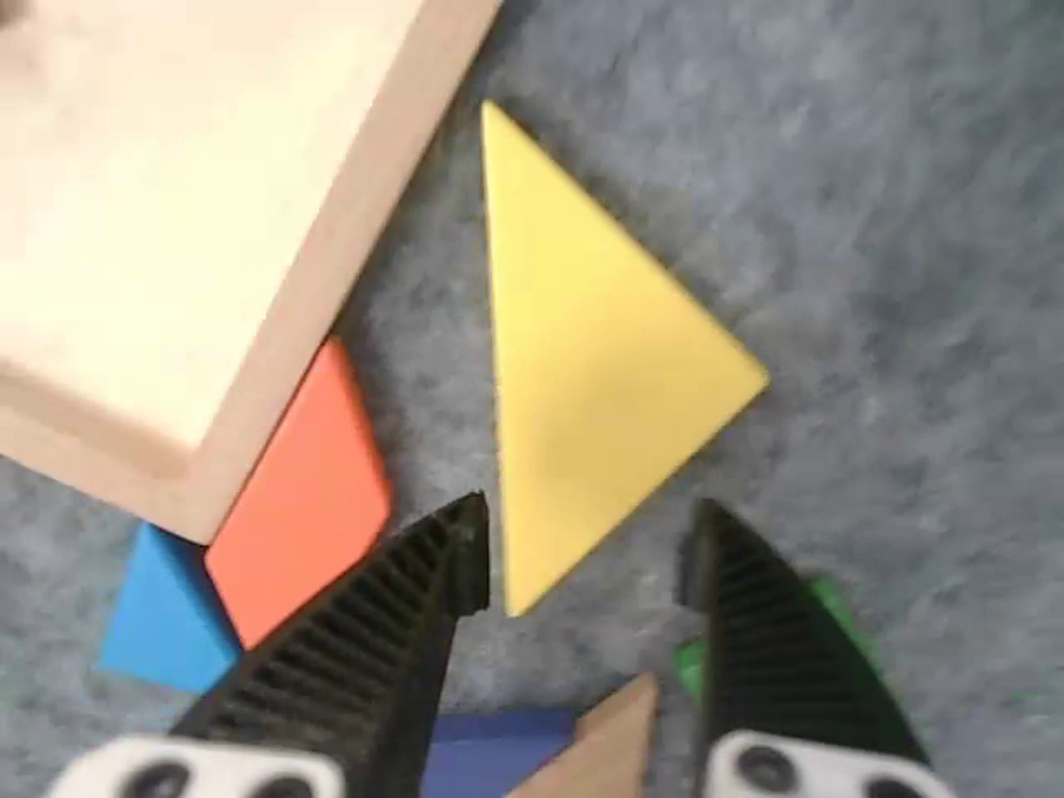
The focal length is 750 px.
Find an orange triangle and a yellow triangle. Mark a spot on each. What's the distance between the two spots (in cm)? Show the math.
Orange triangle: at (308, 514), depth ≈ 14.7 cm
Yellow triangle: at (619, 374), depth ≈ 13.6 cm
Offset in the image plane ≈ 6.5 cm
Depth offset = 14.7 - 13.6 = 1.1 cm
Distance = √(offset in the image plane² + depth offset²) = √(6.5² + 1.1²) = 6.6 cm
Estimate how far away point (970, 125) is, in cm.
13.5
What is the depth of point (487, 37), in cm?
12.6
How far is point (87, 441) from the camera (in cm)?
13.9
